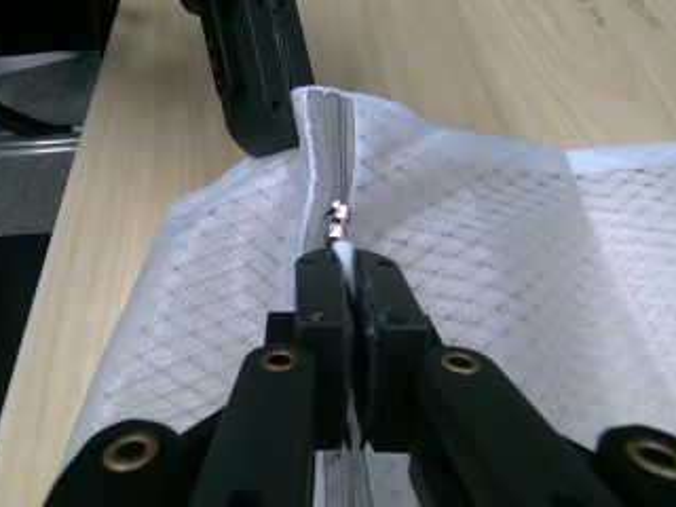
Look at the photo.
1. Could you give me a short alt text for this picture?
Black gripper jaws hold the zip pull of a white mesh bag on a wooden table.
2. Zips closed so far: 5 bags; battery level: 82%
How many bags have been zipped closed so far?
So far, 5 bags have been zipped closed.
3. Estimate depth: the point @ (328,159). Use cm.
11.6
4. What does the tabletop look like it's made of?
It looks like pale wood or a wood-effect laminate.
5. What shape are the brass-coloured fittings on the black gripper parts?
Round, like rings
